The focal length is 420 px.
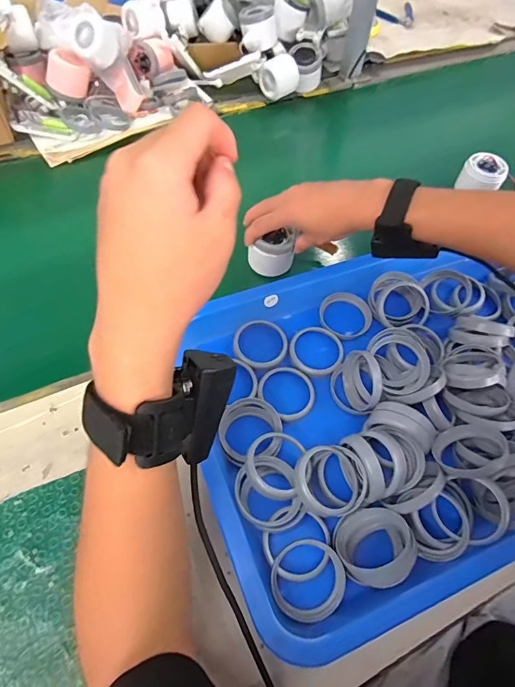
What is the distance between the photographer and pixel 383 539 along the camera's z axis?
36.3 cm

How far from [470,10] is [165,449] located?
49.42 inches

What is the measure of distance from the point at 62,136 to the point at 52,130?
16mm

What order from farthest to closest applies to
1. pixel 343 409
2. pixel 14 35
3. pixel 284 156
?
pixel 284 156
pixel 14 35
pixel 343 409

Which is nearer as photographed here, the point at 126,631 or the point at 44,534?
the point at 126,631

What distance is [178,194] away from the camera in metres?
0.19

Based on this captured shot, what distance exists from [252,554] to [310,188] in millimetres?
356

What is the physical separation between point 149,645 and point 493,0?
140.8 cm

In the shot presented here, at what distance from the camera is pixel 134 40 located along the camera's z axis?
67.9 centimetres

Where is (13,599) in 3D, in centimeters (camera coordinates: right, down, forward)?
(-19.4, 20.5, 33.1)

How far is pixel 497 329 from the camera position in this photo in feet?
1.44

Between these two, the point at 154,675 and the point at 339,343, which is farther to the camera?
the point at 339,343

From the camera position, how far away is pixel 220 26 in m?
0.72

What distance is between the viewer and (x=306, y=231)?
44.6 centimetres

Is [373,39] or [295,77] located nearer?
[295,77]

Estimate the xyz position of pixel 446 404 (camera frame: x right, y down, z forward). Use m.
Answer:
(0.184, 0.059, 0.403)

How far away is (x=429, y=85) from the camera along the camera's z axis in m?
0.88

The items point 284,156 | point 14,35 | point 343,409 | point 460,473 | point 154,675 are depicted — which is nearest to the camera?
point 154,675

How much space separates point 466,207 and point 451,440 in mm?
210

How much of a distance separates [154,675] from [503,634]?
0.39 metres

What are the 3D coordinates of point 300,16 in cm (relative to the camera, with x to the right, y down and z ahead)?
(7.6, -57.6, 73.1)

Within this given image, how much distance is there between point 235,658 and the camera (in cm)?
32.6

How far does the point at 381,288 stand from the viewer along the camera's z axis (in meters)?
0.49
